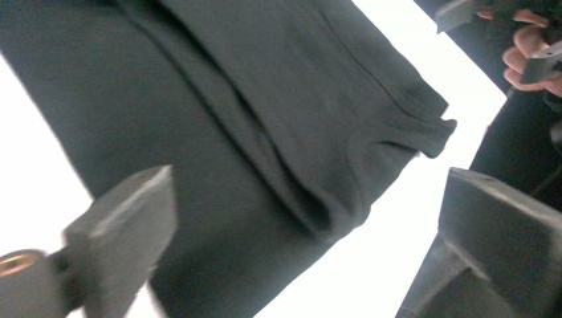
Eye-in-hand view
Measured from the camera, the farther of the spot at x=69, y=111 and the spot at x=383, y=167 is the spot at x=383, y=167.
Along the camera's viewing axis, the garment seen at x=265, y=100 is 8 in out.
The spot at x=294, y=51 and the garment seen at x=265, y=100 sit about 3 in from each other.
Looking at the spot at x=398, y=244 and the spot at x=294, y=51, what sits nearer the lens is the spot at x=398, y=244.
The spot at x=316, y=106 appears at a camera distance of 9 in.
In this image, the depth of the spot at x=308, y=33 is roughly 11 in.
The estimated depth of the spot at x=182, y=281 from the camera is 5 in.
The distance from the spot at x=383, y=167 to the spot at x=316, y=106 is 3 in.
